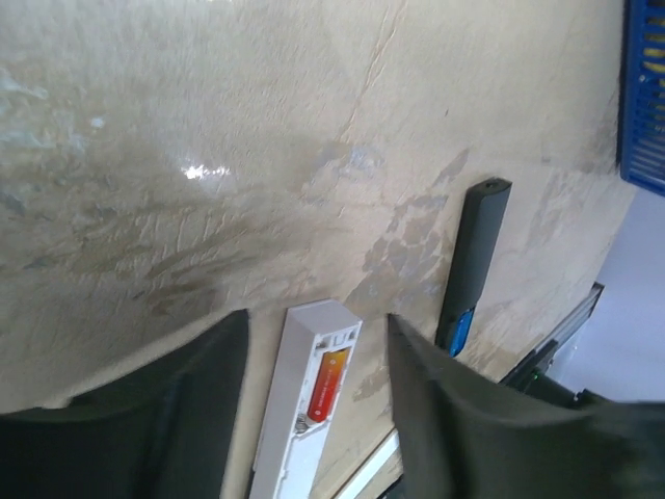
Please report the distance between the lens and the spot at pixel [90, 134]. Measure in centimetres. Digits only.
10.2
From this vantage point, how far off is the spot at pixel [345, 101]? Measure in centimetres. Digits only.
15.4
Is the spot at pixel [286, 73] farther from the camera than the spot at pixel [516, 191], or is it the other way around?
spot at pixel [516, 191]
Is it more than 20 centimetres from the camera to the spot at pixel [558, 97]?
yes
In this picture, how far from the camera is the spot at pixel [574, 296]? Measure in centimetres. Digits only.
63.3
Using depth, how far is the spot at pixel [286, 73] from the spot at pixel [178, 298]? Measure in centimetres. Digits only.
8.5
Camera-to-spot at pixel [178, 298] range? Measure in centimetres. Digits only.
14.1
